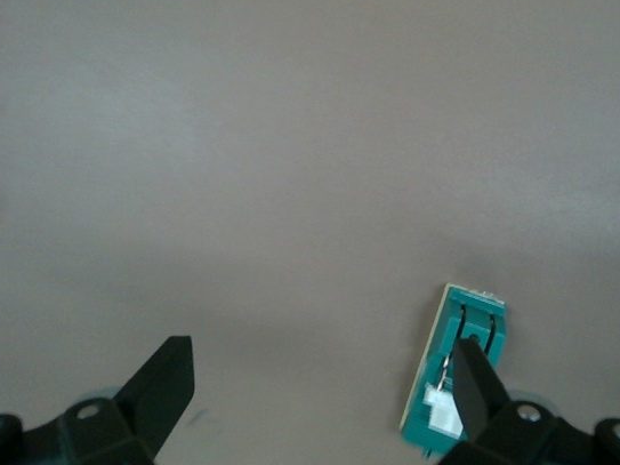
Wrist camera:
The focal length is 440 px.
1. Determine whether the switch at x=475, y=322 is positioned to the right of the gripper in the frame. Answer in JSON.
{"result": true}
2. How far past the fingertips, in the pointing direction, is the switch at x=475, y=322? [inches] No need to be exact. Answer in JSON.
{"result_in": 6}
